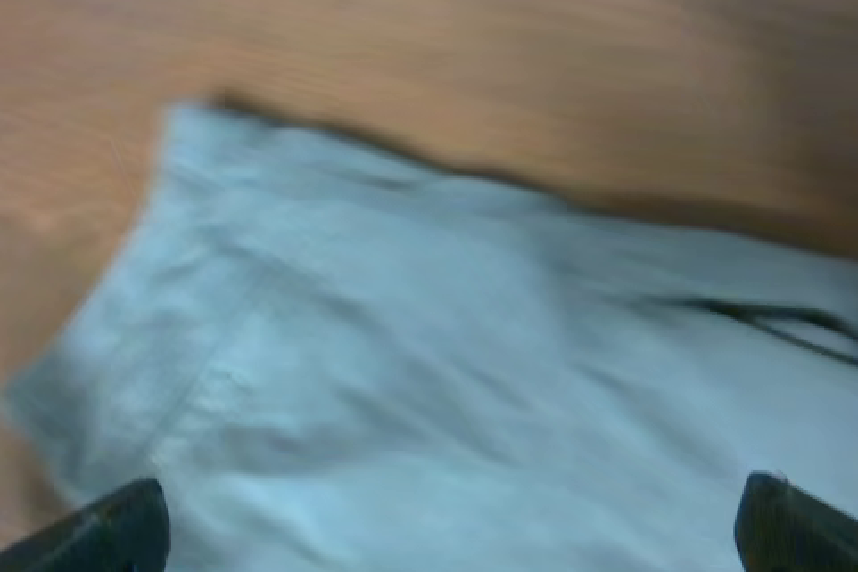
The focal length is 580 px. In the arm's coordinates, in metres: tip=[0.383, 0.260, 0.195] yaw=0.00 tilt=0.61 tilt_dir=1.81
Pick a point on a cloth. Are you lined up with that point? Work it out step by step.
Cloth: pixel (427, 376)
Going straight down, the gripper lands at: (516, 446)
Offset right in the image ≈ -0.046 m
Offset up in the image ≈ 0.036 m
Image right, in the arm's axes = (cos(yaw), sin(yaw)) = (cos(0.00), sin(0.00)) = (1.000, 0.000)
Image up, in the arm's axes = (-sin(yaw), cos(yaw)) = (0.000, 1.000)
Move = offset right × image right + offset up × image up = -0.046 × (1.000, 0.000) + 0.036 × (0.000, 1.000) = (-0.046, 0.036) m
Target = tip + move = (0.383, 0.260) + (-0.046, 0.036) = (0.337, 0.296) m
Distance to move = √((-0.046)² + 0.036²) = 0.058 m
Lined up (within 0.02 m)? 0.058 ≥ 0.02, so no
